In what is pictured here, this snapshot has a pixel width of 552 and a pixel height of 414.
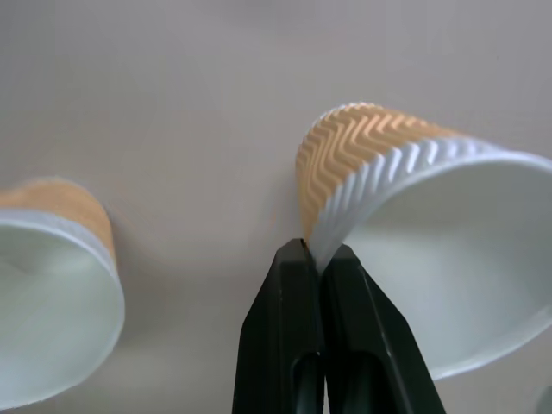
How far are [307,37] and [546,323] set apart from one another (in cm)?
18.2

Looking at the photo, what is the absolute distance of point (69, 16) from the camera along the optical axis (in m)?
0.168

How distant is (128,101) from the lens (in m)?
0.190

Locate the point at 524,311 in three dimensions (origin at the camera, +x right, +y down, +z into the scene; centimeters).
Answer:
(7.4, 3.1, 9.8)

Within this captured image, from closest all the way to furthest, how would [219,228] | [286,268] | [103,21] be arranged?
[286,268], [103,21], [219,228]

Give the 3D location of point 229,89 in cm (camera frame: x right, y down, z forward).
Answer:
(-2.5, -7.1, 20.4)

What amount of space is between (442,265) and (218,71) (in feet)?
0.517

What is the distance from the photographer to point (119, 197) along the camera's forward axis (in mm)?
205

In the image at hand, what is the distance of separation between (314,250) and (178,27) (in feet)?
0.534

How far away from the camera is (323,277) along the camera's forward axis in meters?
0.075

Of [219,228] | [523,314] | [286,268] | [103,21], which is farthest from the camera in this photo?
[219,228]

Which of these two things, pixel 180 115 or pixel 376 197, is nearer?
pixel 376 197

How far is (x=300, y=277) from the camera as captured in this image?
7.0cm

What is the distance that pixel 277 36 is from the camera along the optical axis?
0.655 ft

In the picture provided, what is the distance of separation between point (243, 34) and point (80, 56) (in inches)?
3.48

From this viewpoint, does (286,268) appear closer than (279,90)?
Yes

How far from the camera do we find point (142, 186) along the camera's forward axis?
8.17 inches

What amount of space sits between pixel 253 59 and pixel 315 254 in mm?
159

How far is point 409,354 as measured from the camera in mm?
61

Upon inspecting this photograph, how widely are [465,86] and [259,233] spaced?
6.92 inches

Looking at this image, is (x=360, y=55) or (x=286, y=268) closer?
(x=286, y=268)

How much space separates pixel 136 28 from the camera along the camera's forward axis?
17.9cm

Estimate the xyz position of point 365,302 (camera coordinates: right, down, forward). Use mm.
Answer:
(19, 19, 67)
